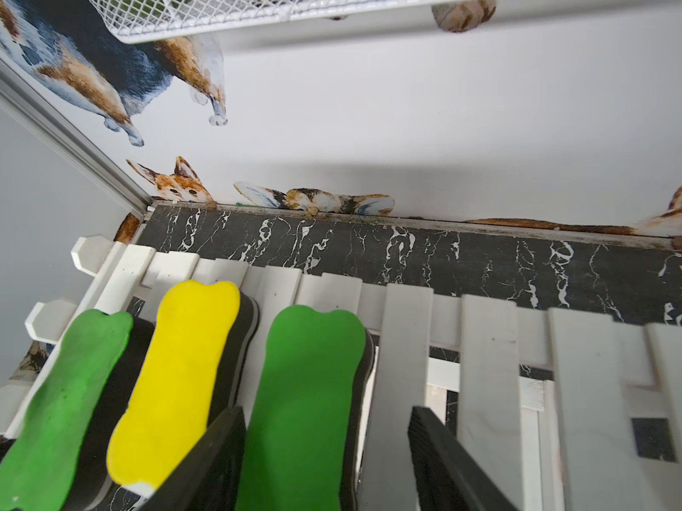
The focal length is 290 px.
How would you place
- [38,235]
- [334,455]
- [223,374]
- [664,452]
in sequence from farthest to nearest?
[38,235] > [664,452] > [223,374] > [334,455]

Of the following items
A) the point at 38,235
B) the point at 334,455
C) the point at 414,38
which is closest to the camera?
the point at 334,455

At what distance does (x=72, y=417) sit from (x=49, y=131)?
1.905 ft

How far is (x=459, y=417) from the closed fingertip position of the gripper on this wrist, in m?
0.04

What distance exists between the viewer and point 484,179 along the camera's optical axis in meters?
0.40

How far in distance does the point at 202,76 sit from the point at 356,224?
0.29m

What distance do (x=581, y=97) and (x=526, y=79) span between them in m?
0.06

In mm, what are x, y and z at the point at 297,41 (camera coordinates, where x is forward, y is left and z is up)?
(302, 47, 209)

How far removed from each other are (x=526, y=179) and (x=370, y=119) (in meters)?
0.22

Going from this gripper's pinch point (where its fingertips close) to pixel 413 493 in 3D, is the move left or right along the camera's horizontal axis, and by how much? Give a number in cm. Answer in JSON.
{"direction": "right", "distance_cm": 2.4}

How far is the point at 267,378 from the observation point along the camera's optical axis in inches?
3.98

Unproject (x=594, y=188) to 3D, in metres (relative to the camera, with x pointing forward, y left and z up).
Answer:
(0.376, -0.317, 0.078)

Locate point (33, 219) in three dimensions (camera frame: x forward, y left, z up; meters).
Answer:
(0.468, 0.531, 0.057)

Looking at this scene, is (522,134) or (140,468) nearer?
(140,468)

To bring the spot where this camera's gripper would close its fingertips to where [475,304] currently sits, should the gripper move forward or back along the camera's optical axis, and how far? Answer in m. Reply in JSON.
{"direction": "forward", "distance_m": 0.027}

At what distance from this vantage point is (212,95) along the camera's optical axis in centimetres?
37.7

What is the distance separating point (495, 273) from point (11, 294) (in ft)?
2.52

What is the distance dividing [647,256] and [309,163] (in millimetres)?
469

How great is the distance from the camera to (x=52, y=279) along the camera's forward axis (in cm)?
50.5

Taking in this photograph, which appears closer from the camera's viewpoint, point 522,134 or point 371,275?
point 522,134

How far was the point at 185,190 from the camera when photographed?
587 millimetres

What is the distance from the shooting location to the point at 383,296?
13.2cm

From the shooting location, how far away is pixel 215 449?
0.08 meters

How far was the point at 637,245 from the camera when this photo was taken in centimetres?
40.3

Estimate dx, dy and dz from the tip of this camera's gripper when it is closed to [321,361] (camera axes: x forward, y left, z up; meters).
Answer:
(0.007, 0.008, 0.017)

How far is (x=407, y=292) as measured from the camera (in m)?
0.13

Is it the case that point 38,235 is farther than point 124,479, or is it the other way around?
point 38,235
